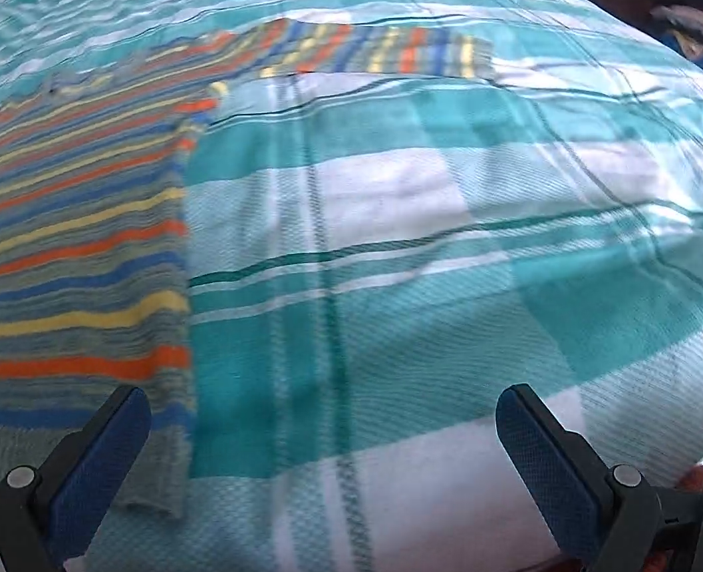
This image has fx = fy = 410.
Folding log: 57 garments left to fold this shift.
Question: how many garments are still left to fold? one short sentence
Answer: There are 57 garments left to fold.

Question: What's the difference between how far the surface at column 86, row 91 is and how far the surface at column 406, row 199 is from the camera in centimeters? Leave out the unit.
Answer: 16.0

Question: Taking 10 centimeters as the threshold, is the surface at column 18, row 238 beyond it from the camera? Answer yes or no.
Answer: Yes

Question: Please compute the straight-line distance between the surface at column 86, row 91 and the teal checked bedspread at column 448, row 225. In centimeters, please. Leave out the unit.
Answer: 44.3

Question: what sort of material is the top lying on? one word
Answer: Fabric

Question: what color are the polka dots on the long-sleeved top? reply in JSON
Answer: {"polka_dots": false, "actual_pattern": "horizontal stripes", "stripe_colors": ["orange", "blue", "yellow", "grey"]}

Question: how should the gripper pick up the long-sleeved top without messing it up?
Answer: Pinch it gently by an edge and lift slowly so the knit doesn't stretch or bunch up.

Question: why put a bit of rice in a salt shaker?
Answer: To absorb moisture and prevent clumping

